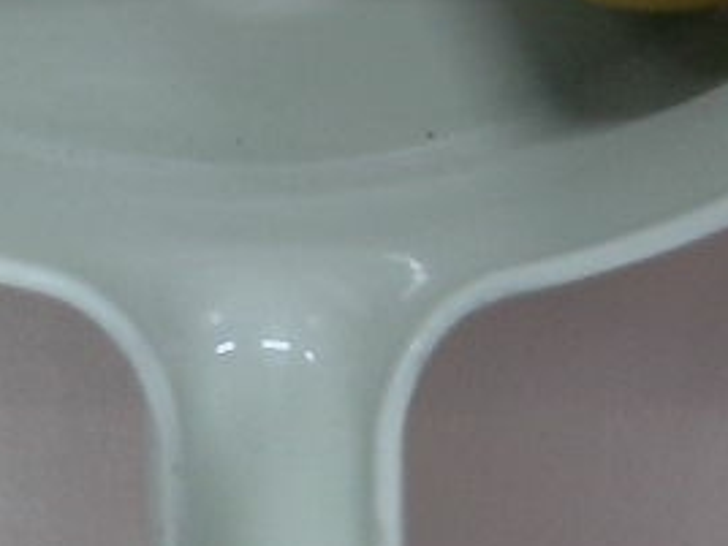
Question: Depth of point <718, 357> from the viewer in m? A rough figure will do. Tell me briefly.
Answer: Depth: 0.49 m.

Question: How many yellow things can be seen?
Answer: One yellow thing is partly visible.

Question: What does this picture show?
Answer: It is a blurry close-up of a shiny, pale dish-like object with a raised rim that narrows into a handle-like channel, over a dull pinkish surface, with a bit of something yellow at the top right.

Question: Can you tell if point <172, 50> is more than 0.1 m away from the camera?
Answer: Yes.

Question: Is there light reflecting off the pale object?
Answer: Yes, there are bright glints on it.

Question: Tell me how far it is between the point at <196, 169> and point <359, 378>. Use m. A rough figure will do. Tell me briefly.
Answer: Around 0.06 m, point to point.

